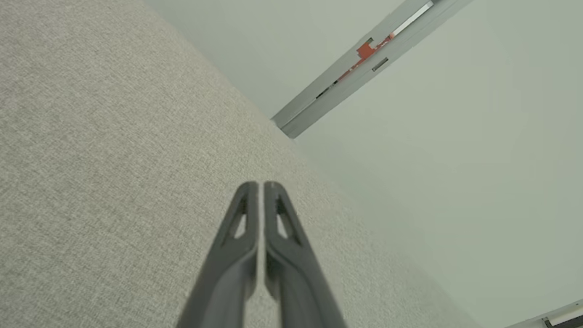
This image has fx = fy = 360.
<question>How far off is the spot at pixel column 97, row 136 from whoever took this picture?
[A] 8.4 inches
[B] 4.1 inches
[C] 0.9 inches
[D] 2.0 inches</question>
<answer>A</answer>
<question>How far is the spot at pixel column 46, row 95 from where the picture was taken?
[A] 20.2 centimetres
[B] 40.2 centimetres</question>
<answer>A</answer>
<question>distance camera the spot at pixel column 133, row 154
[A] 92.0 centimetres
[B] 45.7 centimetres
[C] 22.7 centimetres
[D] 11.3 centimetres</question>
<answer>C</answer>
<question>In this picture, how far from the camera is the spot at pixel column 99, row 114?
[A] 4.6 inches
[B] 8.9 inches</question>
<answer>B</answer>
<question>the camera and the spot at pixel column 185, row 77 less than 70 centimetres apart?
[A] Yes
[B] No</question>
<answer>A</answer>
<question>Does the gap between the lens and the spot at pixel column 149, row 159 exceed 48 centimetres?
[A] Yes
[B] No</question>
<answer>B</answer>
